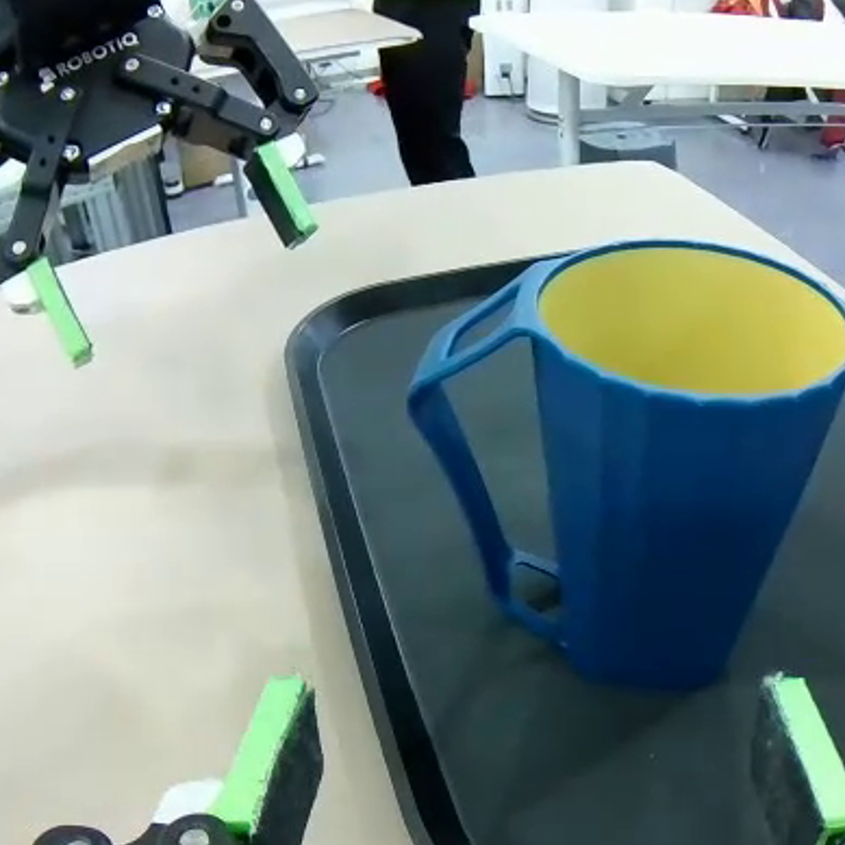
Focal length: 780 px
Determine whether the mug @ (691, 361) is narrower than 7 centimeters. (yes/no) No.
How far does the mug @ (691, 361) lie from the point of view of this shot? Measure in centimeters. 22.1 centimeters.
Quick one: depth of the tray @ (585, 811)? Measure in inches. 8.1 inches.
